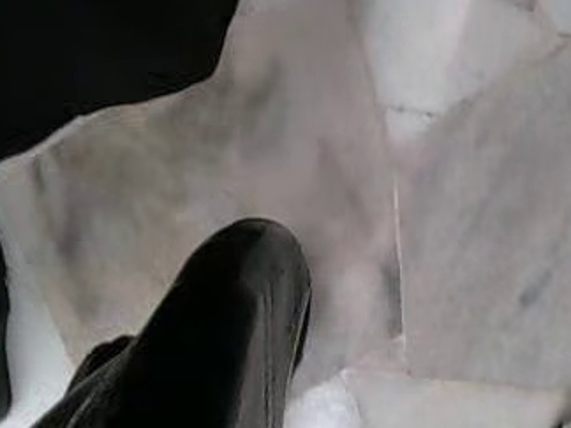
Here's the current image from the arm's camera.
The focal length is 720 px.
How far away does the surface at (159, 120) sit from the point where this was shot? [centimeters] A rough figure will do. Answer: Measured from the camera, the surface at (159, 120) is 63 centimeters away.
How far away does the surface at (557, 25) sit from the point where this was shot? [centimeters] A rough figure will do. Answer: Measured from the camera, the surface at (557, 25) is 59 centimeters away.
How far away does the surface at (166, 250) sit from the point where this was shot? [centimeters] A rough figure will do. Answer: Measured from the camera, the surface at (166, 250) is 63 centimeters away.
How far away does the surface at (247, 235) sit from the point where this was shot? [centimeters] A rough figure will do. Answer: Measured from the camera, the surface at (247, 235) is 9 centimeters away.
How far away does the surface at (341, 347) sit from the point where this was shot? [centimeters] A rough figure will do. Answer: Measured from the camera, the surface at (341, 347) is 63 centimeters away.
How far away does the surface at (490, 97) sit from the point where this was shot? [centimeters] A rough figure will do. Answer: Measured from the camera, the surface at (490, 97) is 60 centimeters away.
